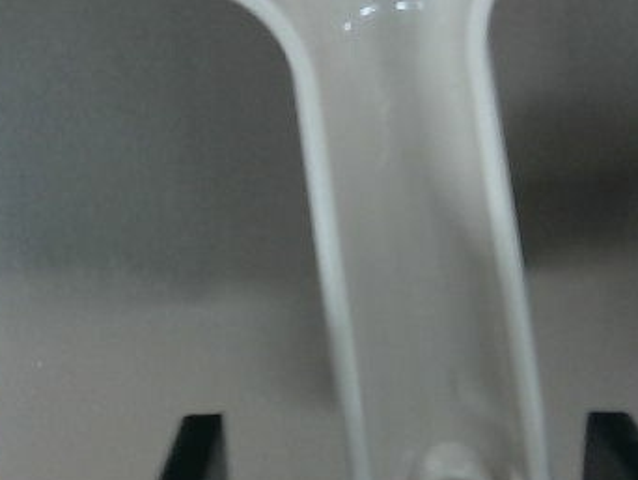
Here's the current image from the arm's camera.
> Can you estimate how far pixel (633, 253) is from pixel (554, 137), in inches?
1.4
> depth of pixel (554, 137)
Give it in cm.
20.1
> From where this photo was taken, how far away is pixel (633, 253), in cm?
20.7
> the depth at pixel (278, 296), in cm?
21.7
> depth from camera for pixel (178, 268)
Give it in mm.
217
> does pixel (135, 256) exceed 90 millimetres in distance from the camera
Yes.
